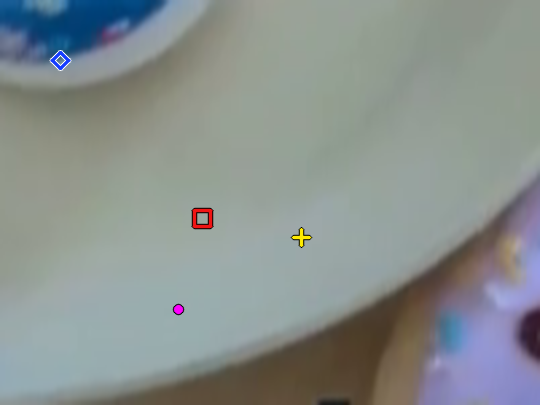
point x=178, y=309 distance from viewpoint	11.6cm.
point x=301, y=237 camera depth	12.1cm.
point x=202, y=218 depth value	12.8cm.
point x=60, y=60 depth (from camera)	12.2cm.
